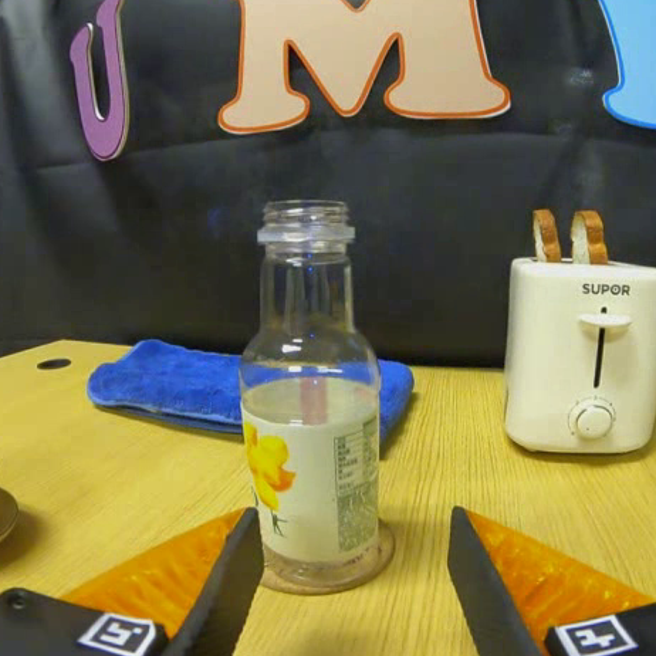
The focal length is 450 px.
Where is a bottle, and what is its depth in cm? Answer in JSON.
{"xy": [310, 425], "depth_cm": 16.5}
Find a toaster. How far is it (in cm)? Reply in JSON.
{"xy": [588, 354], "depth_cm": 29.3}
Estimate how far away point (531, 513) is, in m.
0.251
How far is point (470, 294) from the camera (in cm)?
54.2
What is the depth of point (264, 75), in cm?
51.2
